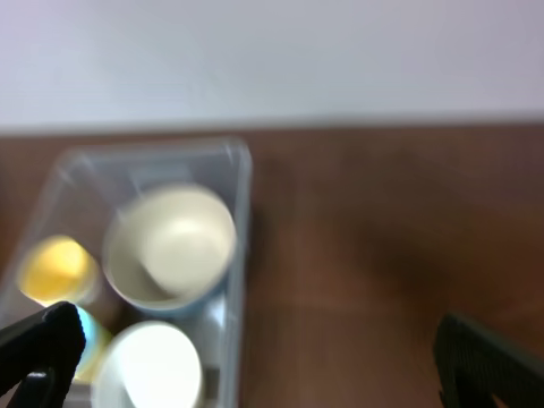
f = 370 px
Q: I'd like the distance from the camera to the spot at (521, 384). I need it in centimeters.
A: 6 cm
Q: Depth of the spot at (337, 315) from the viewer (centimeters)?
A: 48 cm
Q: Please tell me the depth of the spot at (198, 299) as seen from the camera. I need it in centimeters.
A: 42 cm
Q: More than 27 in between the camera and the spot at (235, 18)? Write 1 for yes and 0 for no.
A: 0
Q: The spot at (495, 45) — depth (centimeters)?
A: 53 cm
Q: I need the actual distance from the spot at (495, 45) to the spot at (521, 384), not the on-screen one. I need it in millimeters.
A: 596 mm
